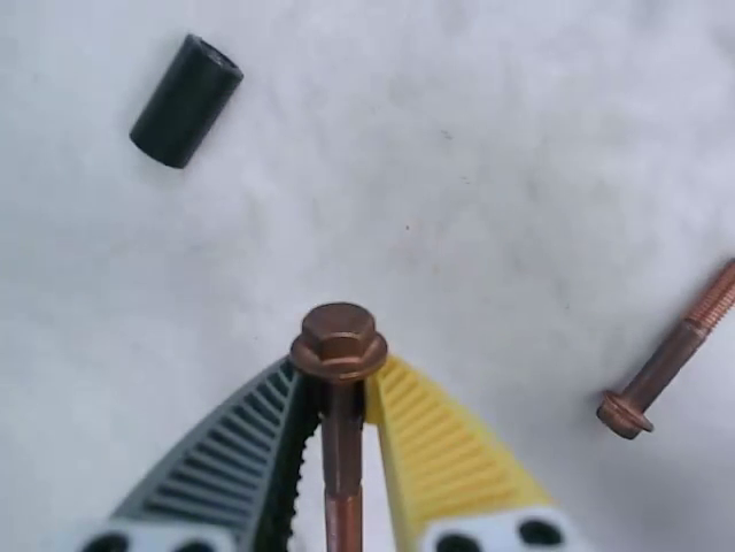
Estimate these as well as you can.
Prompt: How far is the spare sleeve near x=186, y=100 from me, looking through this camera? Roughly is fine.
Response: About 17 centimeters

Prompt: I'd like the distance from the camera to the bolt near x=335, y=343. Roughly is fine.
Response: About 11 centimeters

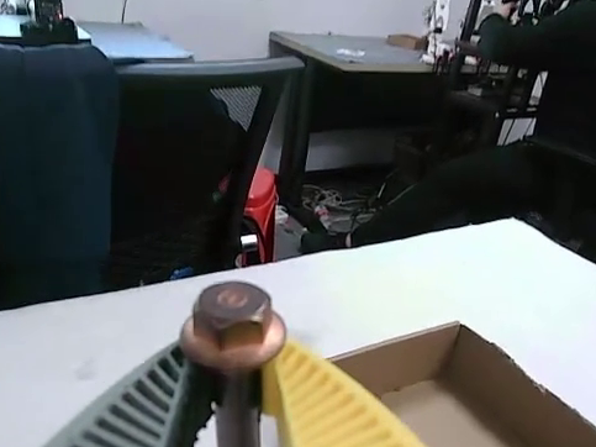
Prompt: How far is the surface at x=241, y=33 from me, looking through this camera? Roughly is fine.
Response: About 256 centimeters

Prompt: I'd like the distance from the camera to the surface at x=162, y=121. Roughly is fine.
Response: About 69 centimeters

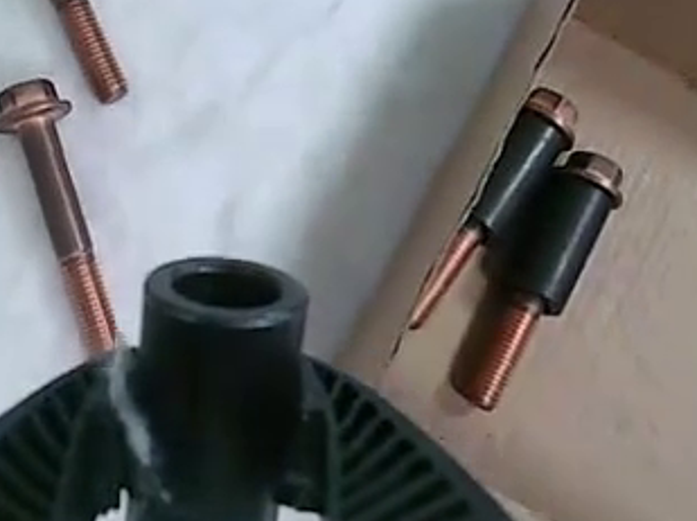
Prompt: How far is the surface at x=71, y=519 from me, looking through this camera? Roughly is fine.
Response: About 10 centimeters

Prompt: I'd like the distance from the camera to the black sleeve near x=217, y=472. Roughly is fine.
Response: About 12 centimeters

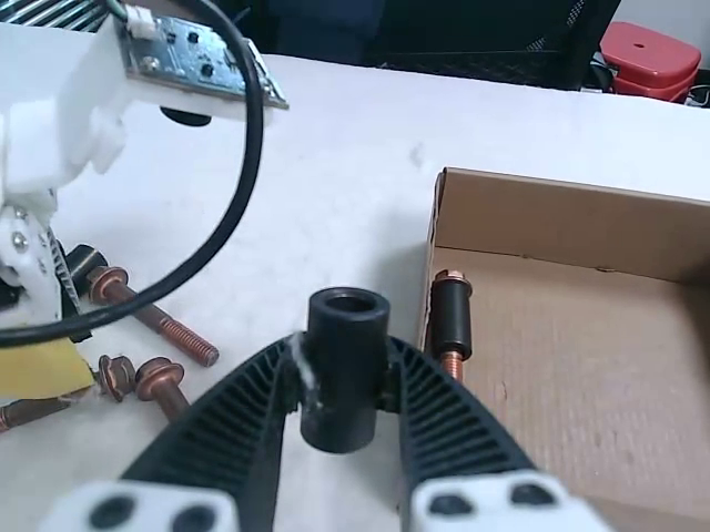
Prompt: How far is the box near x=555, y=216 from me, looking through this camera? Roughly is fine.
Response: About 30 centimeters

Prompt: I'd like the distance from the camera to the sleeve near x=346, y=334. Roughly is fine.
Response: About 12 centimeters

